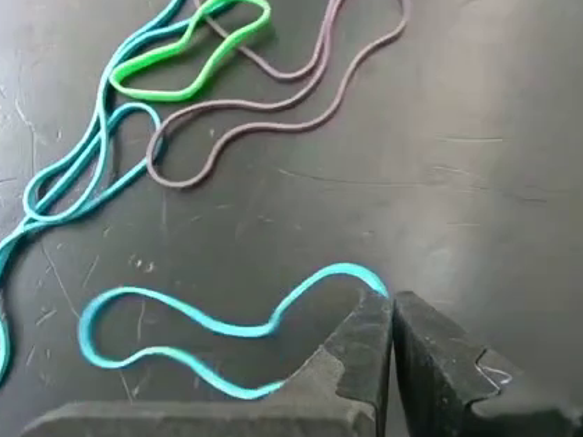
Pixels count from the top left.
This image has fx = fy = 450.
depth of the spot at <50, 393>
[A] 42 cm [B] 193 cm [C] 19 cm [D] 90 cm
Answer:
C
What's the as-the-crow-flies distance from the spot at <450, 355> to the spot at <50, 393>?
[A] 12 cm [B] 18 cm
Answer:
B
What is the Euclidean distance between the spot at <2, 402> and the spot at <394, 329>?
[A] 18 cm [B] 5 cm [C] 10 cm
Answer:
A
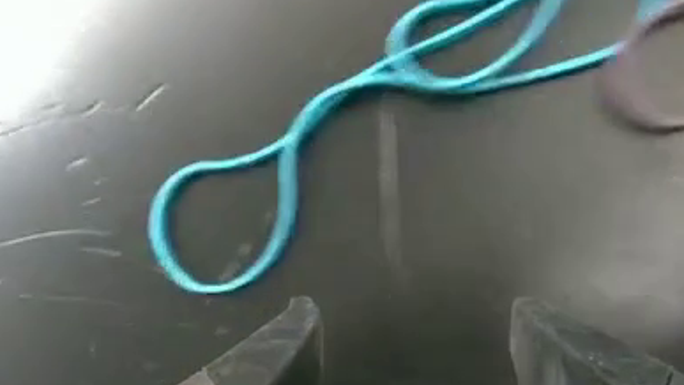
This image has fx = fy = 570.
depth of the spot at <350, 82>
[A] 58 cm [B] 113 cm [C] 30 cm [D] 15 cm
Answer:
D
What's the as-the-crow-flies distance from the spot at <529, 124> to the spot at <518, 37>? Round it.
Answer:
2 cm
What is the Euclidean distance between the spot at <481, 228> and the spot at <603, 295>?
[A] 3 cm [B] 1 cm [C] 2 cm
Answer:
A
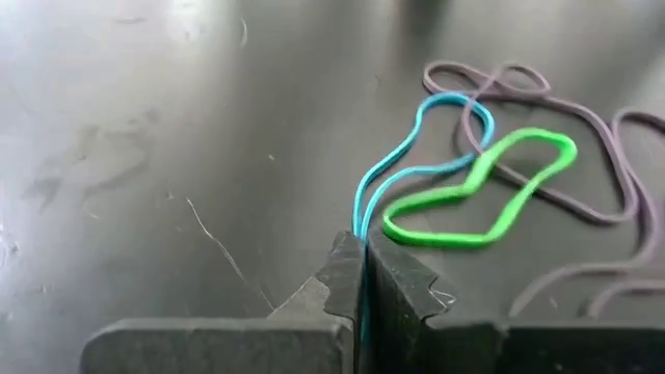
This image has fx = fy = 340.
depth of the spot at <345, 248>
[A] 8 cm [B] 13 cm
Answer:
A
What's the as-the-crow-flies distance from the spot at <345, 248> to the spot at <104, 342>?
[A] 9 cm [B] 6 cm [C] 14 cm
Answer:
B
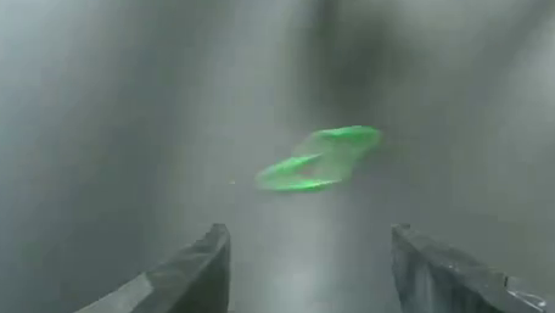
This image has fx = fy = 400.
depth of the spot at <525, 191>
[A] 31 cm [B] 14 cm
Answer:
A
What's the as-the-crow-flies distance from the spot at <280, 89> to the spot at <4, 95>?
[A] 9 cm [B] 19 cm [C] 4 cm
Answer:
B
